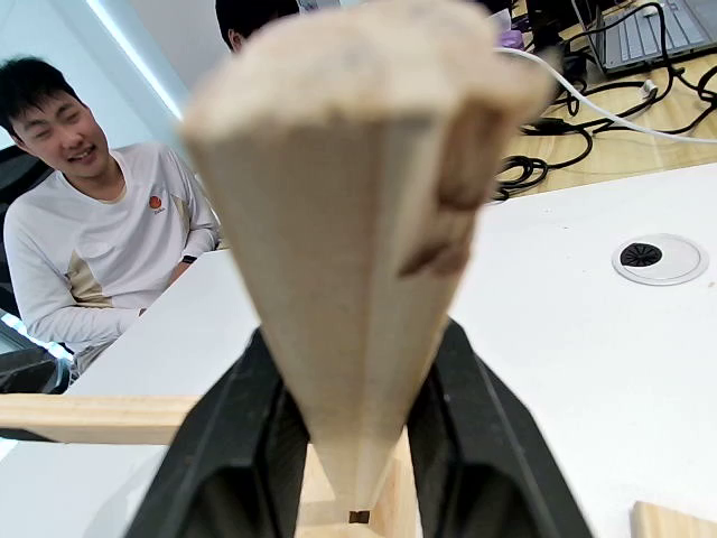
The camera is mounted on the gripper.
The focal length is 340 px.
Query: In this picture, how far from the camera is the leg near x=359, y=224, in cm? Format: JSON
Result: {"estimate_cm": 4.1}
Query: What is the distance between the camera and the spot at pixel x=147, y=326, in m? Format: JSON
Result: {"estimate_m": 0.599}
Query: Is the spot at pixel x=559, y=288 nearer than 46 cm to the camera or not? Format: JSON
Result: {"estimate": true}
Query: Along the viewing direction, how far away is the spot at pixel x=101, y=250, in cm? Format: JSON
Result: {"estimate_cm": 88.3}
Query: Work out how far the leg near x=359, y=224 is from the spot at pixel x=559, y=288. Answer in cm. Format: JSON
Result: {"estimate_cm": 29.5}
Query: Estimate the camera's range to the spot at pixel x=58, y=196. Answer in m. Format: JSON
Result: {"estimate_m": 0.835}
